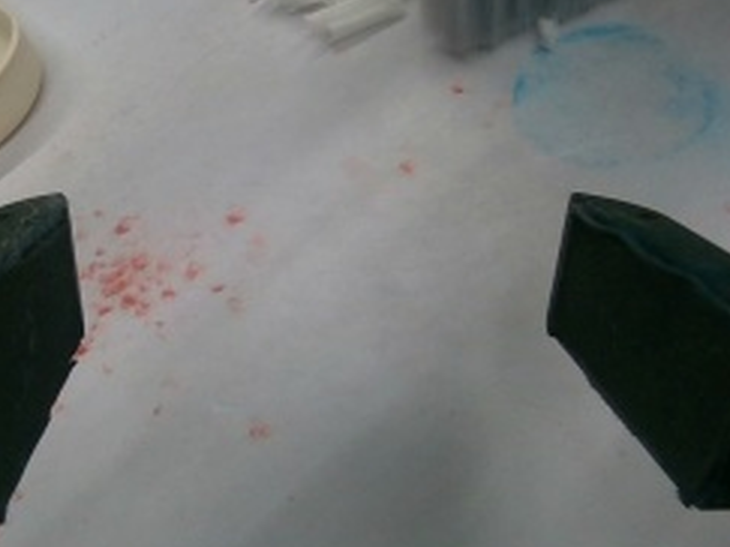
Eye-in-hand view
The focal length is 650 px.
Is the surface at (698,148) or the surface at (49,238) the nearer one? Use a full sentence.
Comparing how far the surface at (698,148) and the surface at (49,238) are from the camera, the nearer is the surface at (49,238).
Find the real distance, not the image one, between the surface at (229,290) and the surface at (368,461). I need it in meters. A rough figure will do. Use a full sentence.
A straight line from the surface at (229,290) to the surface at (368,461) would be 0.05 m long.
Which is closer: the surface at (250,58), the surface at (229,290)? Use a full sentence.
In the comparison between the surface at (250,58) and the surface at (229,290), the closer to the camera is the surface at (229,290).
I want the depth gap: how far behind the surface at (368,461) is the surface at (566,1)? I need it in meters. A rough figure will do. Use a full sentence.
Subtracting the depth of the surface at (368,461) from that of the surface at (566,1) gives 0.06 m.
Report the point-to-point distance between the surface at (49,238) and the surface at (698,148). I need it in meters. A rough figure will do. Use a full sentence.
Between the surface at (49,238) and the surface at (698,148), the distance is 0.14 m.
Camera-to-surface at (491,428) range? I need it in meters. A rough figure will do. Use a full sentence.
The surface at (491,428) sits 0.13 m from the camera.
